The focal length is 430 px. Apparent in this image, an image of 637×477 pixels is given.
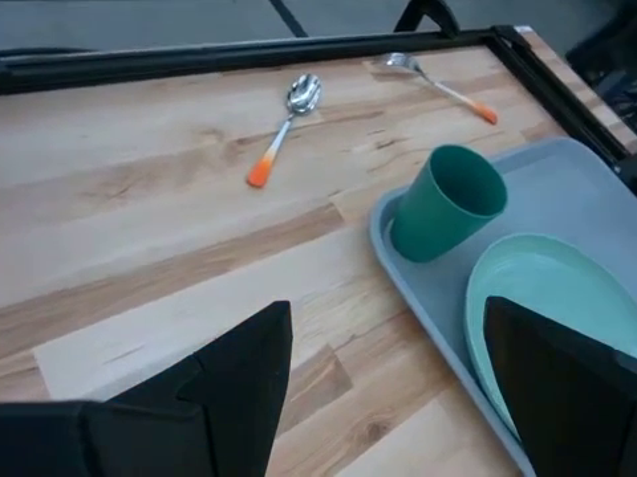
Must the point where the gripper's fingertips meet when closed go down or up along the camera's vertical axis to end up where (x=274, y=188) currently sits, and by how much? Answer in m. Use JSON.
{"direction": "up", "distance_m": 0.069}

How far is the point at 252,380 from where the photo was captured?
76 mm

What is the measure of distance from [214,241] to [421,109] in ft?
1.147

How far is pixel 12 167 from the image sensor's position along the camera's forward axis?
35.5cm

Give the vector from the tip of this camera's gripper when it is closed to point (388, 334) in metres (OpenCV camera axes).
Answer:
(0.044, 0.065, 0.269)

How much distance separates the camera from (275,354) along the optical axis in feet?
0.292

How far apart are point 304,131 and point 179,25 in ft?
5.313

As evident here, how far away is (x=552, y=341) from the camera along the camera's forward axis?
2.98 inches

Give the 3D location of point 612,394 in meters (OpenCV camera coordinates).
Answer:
(0.043, 0.023, 0.059)

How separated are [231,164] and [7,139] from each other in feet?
0.589

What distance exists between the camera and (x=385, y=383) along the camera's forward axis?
0.352 meters

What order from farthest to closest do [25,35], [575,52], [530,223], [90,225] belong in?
[25,35] → [530,223] → [575,52] → [90,225]

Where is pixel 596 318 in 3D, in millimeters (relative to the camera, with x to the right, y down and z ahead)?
(303, 88, 445)

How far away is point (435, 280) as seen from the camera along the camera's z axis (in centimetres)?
42.2

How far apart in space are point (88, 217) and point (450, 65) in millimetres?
556

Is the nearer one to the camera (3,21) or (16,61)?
(16,61)

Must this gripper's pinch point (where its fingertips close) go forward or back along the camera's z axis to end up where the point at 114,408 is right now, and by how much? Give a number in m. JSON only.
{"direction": "back", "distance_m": 0.067}

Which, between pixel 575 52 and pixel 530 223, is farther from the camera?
pixel 530 223

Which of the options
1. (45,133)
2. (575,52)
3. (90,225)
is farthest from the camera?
(575,52)

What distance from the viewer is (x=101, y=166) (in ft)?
1.248

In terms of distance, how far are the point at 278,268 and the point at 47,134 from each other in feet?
0.745

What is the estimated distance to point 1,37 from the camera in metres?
1.472

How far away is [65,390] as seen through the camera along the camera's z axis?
28.5 cm

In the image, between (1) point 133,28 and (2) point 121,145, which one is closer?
(2) point 121,145

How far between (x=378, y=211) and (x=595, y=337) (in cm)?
27.1

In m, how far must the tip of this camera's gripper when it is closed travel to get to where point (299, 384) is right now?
0.243

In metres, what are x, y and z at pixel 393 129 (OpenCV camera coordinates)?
(0.094, -0.136, 0.531)
